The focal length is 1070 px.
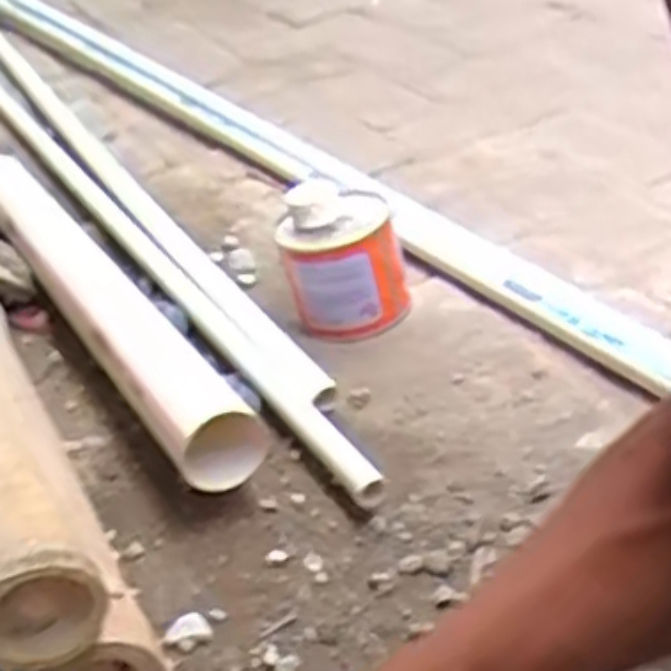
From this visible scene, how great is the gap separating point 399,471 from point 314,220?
24.5 cm

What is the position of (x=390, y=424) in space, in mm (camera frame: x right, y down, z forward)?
(42, 67, 804)

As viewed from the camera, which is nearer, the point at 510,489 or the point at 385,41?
the point at 510,489

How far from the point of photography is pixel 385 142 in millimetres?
1275

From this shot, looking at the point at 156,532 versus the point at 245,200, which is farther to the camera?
the point at 245,200

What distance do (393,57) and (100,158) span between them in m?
0.460

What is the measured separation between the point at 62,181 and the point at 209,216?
8.98 inches

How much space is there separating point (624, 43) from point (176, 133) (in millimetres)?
596

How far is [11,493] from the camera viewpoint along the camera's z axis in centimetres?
55.7

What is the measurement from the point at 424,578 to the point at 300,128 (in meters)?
0.767

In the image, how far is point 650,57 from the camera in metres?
1.328

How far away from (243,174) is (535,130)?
340 millimetres

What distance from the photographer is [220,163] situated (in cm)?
128.5

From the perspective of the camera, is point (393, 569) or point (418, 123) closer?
point (393, 569)

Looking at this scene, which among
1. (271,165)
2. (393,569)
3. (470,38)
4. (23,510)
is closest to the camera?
(23,510)

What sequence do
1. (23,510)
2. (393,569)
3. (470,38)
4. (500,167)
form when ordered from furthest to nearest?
(470,38) → (500,167) → (393,569) → (23,510)

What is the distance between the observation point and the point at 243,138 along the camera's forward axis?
51.06 inches

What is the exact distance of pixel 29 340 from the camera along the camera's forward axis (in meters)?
1.012

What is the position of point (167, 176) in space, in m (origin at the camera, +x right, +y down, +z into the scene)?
(-0.195, -0.185, 1.265)

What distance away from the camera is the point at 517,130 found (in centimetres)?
124.9

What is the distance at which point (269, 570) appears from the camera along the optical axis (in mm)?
685

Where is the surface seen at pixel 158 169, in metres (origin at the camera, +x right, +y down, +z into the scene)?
(-0.210, -0.197, 1.295)

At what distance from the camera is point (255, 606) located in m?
0.661
